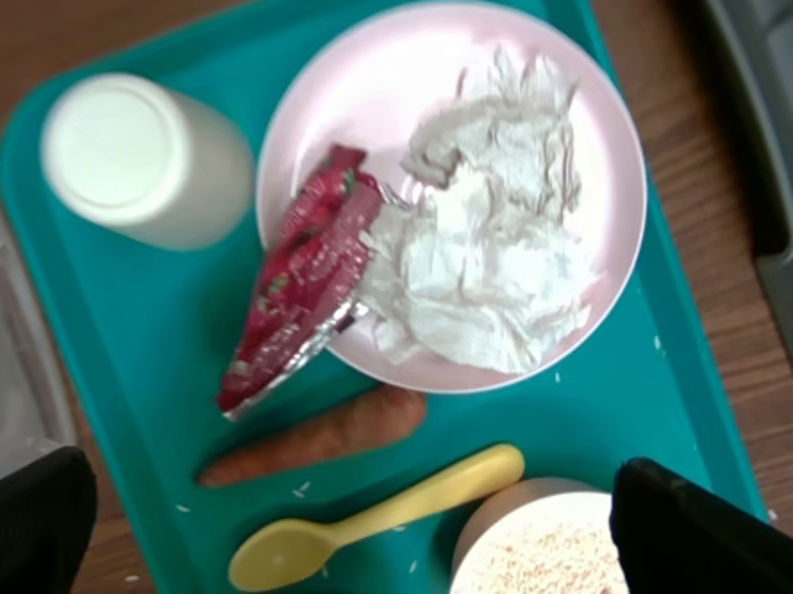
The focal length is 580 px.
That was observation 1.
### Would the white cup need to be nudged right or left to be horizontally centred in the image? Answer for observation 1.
Right

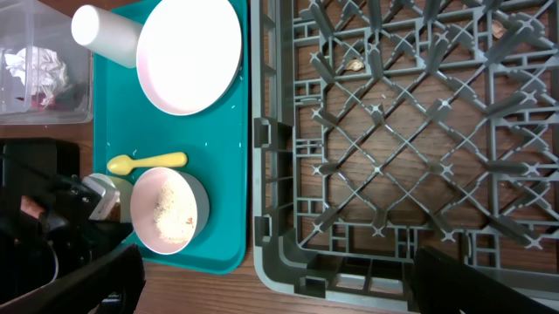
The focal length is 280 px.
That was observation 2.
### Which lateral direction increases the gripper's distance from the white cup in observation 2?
Right

